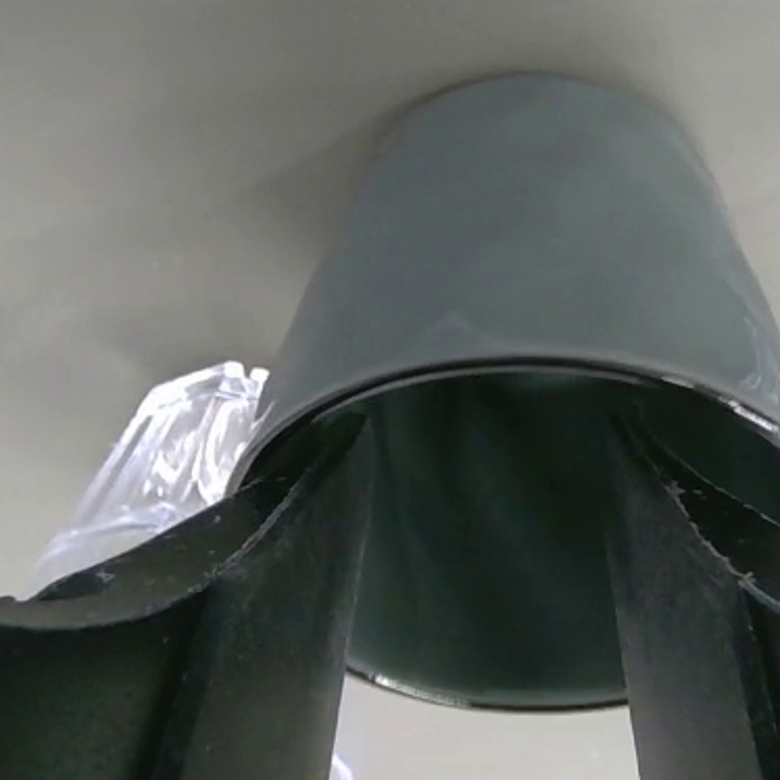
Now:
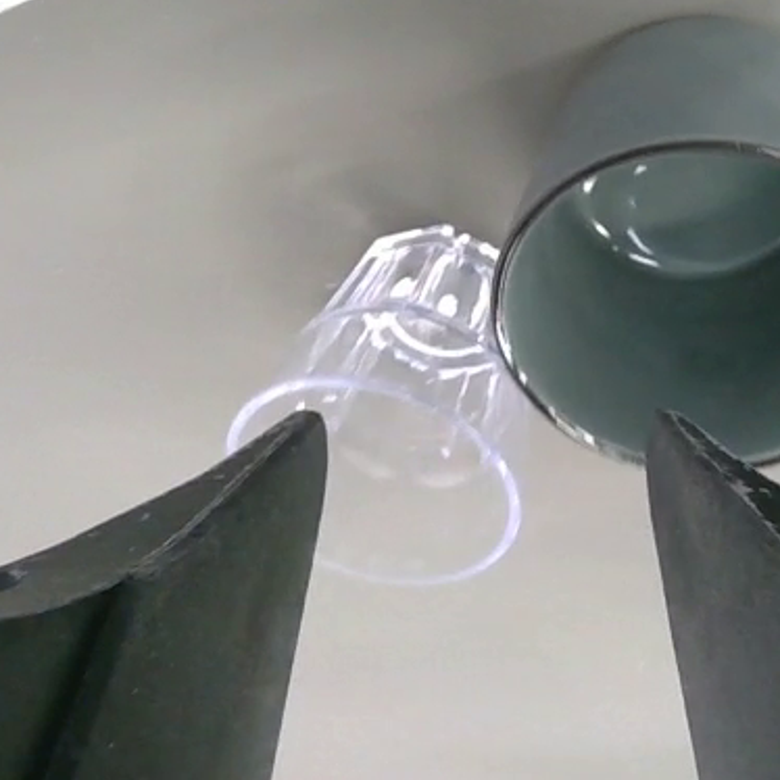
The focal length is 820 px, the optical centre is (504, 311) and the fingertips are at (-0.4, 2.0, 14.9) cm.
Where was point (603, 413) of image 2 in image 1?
[437, 663]
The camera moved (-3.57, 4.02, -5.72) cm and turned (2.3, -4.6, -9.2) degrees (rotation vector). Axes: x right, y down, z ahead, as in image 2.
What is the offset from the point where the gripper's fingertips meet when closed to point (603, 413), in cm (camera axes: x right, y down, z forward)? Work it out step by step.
Same point in image 1: (437, 663)
Lens distortion: small
Without the rotation = (437, 663) rotated by (-2.3, 4.6, 9.2) degrees = (443, 690)
Parallax in y = 690 − 413 = 277 px
Pixels from centre = 690 − 311 = 379 px
Depth = (focal length × move down − pixels from centre × move ahead) / parallax = (820 × 4.02 − 379 × (-5.72)) / 277 = (3296.4 − (-2167.88)) / 277 = 5464.28 / 277 = 19.7 cm
Right of the camera = (x − centre x) × depth / focal length = (603 − 504) × 19.7 / 820 = 2.4 cm
Down from the camera = (y − centre y) × depth / focal length = (413 − 311) × 19.7 / 820 = 2.5 cm
Offset = (right, down, depth) − fingertips = (2.4, 2.5, 19.7) − (-0.4, 2.0, 14.9) = (2.8, 0.5, 4.8) cm
Between the fingers? no
